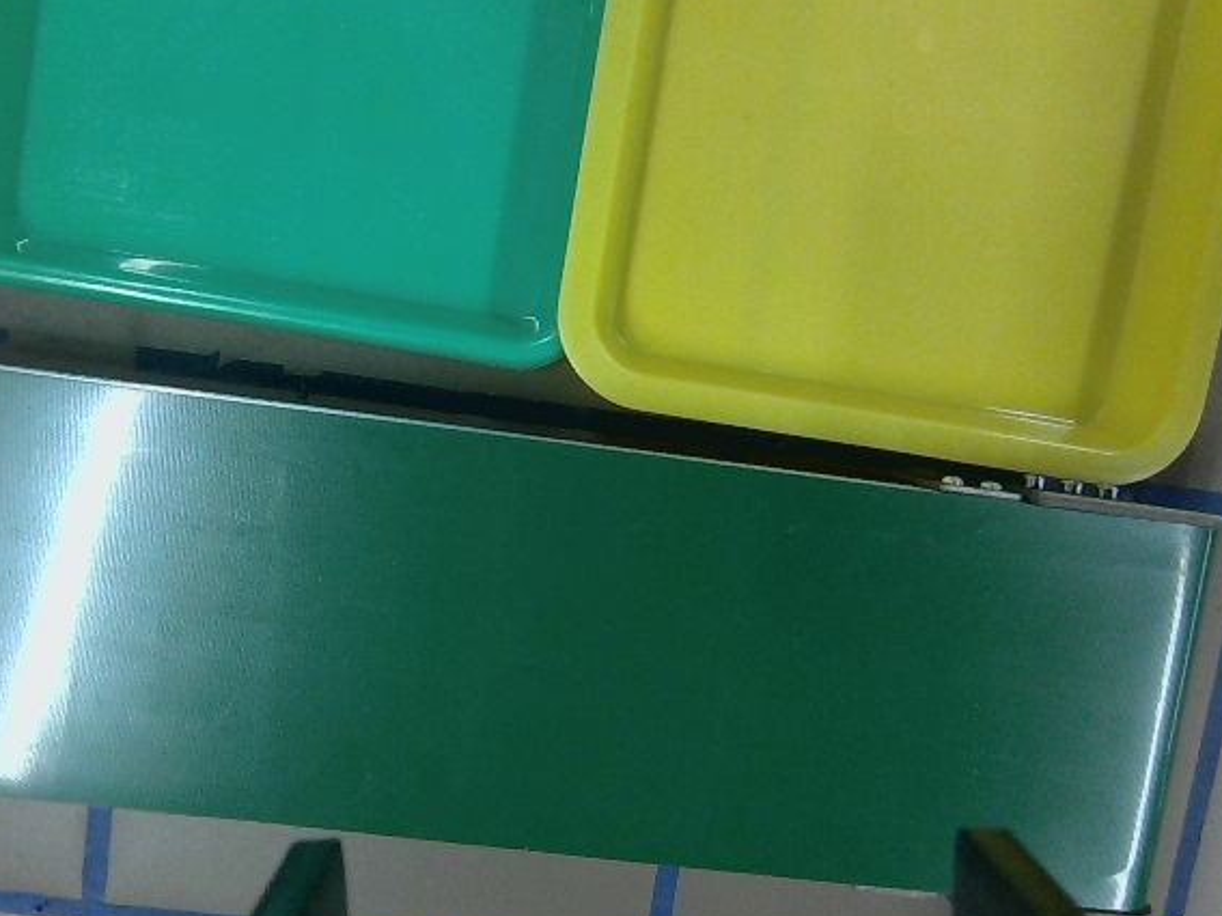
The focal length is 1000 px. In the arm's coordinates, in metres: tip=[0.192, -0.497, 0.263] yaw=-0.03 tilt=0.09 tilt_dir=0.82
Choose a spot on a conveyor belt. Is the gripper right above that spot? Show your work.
Conveyor belt: pixel (524, 626)
Going straight down, the gripper lands at: (573, 633)
Offset right in the image: about -0.017 m
Offset up in the image: about 0.003 m
Image right, in the arm's axes = (cos(yaw), sin(yaw)) = (cos(-0.03), sin(-0.03)) = (1.000, -0.030)
Image up, in the arm's axes = (-sin(yaw), cos(yaw)) = (0.030, 1.000)
Move = offset right * image right + offset up * image up = -0.017 * (1.000, -0.030) + 0.003 * (0.030, 1.000) = (-0.017, 0.004) m
New position = tip + move = (0.192, -0.497) + (-0.017, 0.004) = (0.175, -0.493) m
Distance to move = sqrt((-0.017)^2 + 0.004^2) = 0.017 m
Lined up (within 0.02 m)? 0.017 < 0.02, so yes
